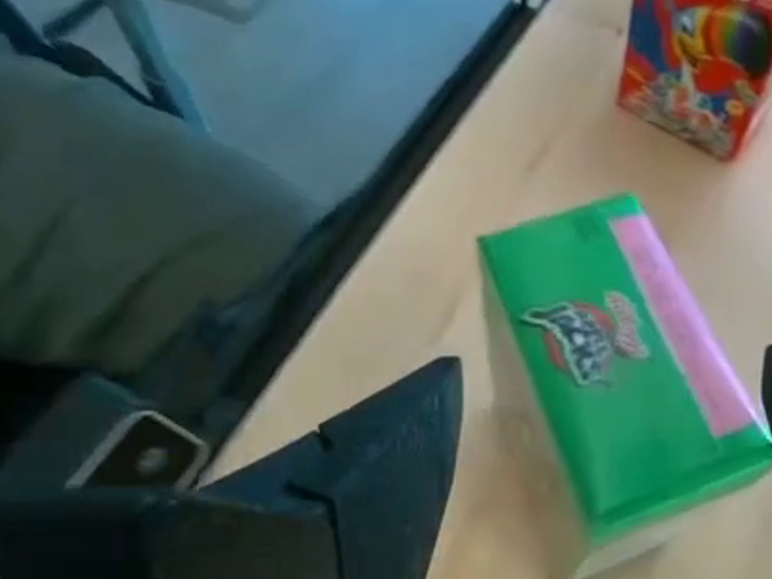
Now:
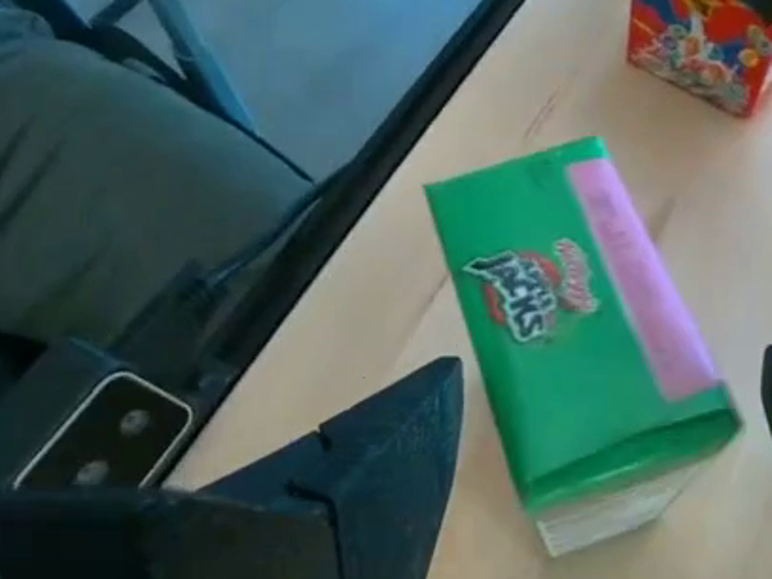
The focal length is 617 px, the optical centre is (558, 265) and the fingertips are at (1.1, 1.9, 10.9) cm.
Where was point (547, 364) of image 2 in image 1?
[606, 405]
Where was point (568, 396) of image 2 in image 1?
[628, 434]
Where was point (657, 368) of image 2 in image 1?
[705, 408]
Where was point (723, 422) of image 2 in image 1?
[765, 455]
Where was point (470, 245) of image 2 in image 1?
[526, 295]
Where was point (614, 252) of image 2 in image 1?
[659, 303]
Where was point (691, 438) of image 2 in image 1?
[739, 470]
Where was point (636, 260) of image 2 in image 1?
[679, 310]
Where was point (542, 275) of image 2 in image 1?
[596, 324]
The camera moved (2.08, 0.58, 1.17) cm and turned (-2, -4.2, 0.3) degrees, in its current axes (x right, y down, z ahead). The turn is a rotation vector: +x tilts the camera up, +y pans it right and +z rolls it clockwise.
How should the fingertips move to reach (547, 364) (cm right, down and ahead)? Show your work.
Match in image 1: (606, 405)
Lens distortion: small
With the camera's turn undone = (606, 405) rotated by (2, 4.2, -0.3) degrees = (652, 383)
Parallax in x = 652 - 547 = 105 px
Pixels from centre = 652 - 558 = 94 px
Depth = (focal length * move right - pixels from centre * move ahead) / parallax = (617 * 2.08 - 94 * 1.17) / 105 = (1283.36 - 109.98) / 105 = 1173.38 / 105 = 11.2 cm
Right of the camera = (x - centre x) * depth / focal length = (547 - 558) * 11.2 / 617 = -0.2 cm
Down from the camera = (y - centre y) * depth / focal length = (364 - 265) * 11.2 / 617 = 1.8 cm
Offset = (right, down, depth) - fingertips = (-0.2, 1.8, 11.2) - (1.1, 1.9, 10.9) = (-1.3, -0.1, 0.3) cm
Between the fingers? yes
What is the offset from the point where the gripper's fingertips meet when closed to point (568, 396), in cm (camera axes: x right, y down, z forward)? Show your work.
Match in image 1: (628, 434)
Lens distortion: small
With the camera's turn undone = (628, 434) rotated by (2, 4.2, -0.3) degrees = (674, 412)
Parallax in x = 674 - 568 = 106 px
Pixels from centre = 674 - 558 = 116 px
Depth = (focal length * move right - pixels from centre * move ahead) / parallax = (617 * 2.08 - 116 * 1.17) / 106 = (1283.36 - 135.72) / 106 = 1147.64 / 106 = 10.8 cm
Right of the camera = (x - centre x) * depth / focal length = (568 - 558) * 10.8 / 617 = 0.2 cm
Down from the camera = (y - centre y) * depth / focal length = (396 - 265) * 10.8 / 617 = 2.3 cm
Offset = (right, down, depth) - fingertips = (0.2, 2.3, 10.8) - (1.1, 1.9, 10.9) = (-0.9, 0.4, -0.1) cm
Between the fingers? yes
